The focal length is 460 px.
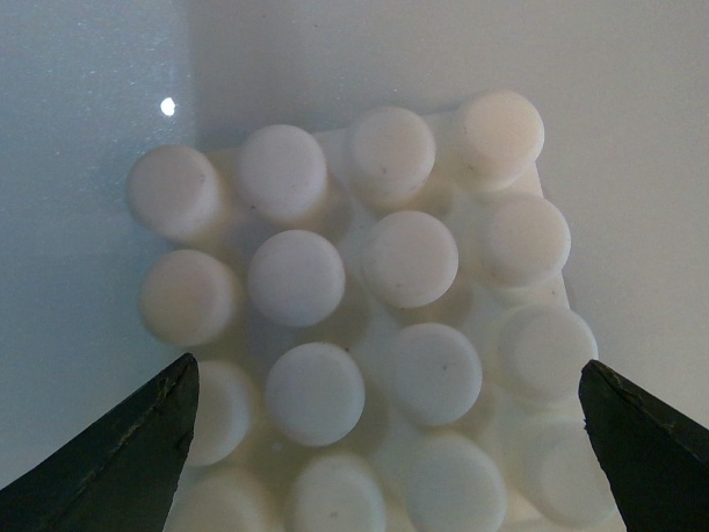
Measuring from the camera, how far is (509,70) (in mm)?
166

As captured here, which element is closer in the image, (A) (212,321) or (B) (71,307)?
(A) (212,321)

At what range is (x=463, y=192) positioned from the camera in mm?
142

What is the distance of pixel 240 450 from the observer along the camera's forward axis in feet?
0.416

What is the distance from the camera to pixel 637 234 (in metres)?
0.157

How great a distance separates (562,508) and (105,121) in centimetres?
18.6

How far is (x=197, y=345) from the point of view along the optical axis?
0.428 feet

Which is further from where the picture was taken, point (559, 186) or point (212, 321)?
point (559, 186)

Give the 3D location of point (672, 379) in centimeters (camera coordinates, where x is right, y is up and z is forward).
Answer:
(10.3, -3.7, 14.9)

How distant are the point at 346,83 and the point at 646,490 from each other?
0.145 metres

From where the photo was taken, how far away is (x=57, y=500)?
60 millimetres

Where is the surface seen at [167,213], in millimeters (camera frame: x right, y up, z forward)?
(-51, 15, 127)

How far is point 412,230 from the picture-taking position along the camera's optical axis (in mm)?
127

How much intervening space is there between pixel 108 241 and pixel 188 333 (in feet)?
0.189

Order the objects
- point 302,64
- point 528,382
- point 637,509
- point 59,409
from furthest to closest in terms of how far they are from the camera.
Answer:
point 302,64, point 59,409, point 528,382, point 637,509

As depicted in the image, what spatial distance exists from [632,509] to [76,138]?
0.628 feet

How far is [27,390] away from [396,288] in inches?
4.87

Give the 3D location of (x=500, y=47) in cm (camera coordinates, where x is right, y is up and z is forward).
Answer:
(5.3, 7.9, 16.7)

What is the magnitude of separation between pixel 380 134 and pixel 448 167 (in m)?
0.026

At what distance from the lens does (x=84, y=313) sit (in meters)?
0.151

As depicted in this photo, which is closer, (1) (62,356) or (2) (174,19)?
(1) (62,356)

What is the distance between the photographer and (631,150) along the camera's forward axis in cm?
16.2

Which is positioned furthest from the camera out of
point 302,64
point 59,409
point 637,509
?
point 302,64
